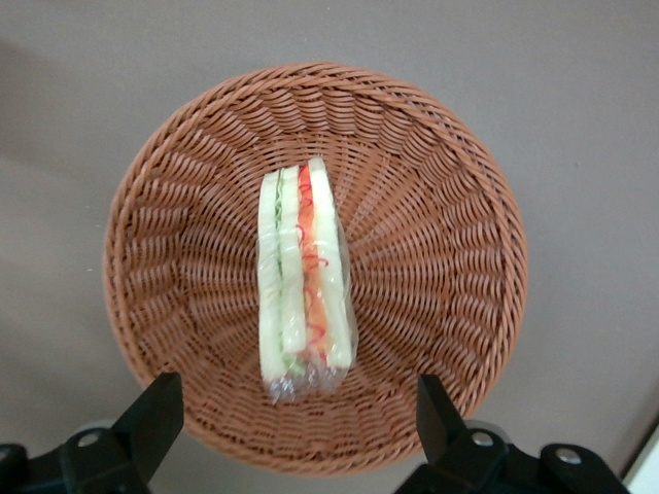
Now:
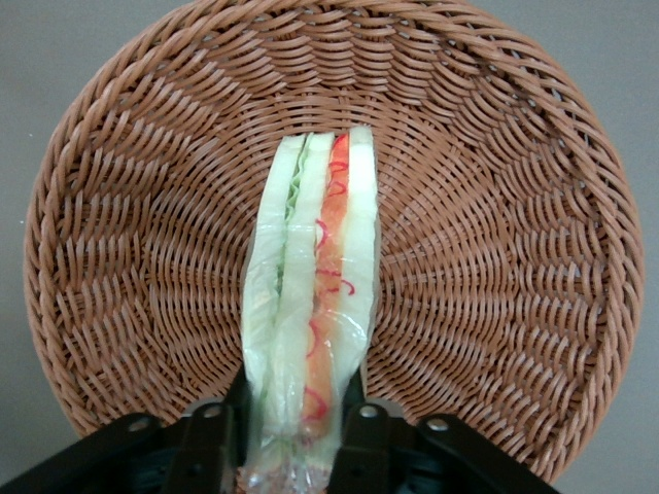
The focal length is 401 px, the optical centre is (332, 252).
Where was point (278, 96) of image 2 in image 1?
[255, 146]
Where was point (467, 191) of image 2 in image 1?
[400, 187]
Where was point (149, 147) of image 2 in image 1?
[174, 199]
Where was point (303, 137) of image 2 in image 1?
[277, 172]
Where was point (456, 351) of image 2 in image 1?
[418, 303]
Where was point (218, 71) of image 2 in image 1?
[212, 140]
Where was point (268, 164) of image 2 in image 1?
[257, 194]
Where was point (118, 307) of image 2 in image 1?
[170, 316]
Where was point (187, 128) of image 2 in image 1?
[197, 180]
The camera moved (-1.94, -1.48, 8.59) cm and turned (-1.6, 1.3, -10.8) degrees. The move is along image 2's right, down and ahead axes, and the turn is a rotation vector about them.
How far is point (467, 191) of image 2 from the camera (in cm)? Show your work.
In image 1: (400, 187)
Lens distortion: small
With the camera's turn undone = (400, 187) rotated by (1.6, -1.3, 10.8) degrees = (403, 189)
Shift in x = 403 - 467 = -64 px
Pixels from centre = 403 - 332 = 71 px
Depth = (focal length * move right - pixels from centre * move ahead) / shift = (401 * (-1.94) - 71 * 8.59) / (-64) = (-777.94 - 609.89) / (-64) = -1387.83 / (-64) = 21.7 cm
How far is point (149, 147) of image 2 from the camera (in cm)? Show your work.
In image 1: (174, 199)
Lens distortion: small
With the camera's turn undone = (174, 199) rotated by (1.6, -1.3, 10.8) degrees = (177, 157)
Shift in x = 177 - 149 = 28 px
Pixels from centre = 177 - 332 = -155 px
Depth = (focal length * move right - pixels from centre * move ahead) / shift = (401 * (-1.94) - (-155) * 8.59) / 28 = (-777.94 - (-1331.45)) / 28 = 553.51 / 28 = 19.8 cm
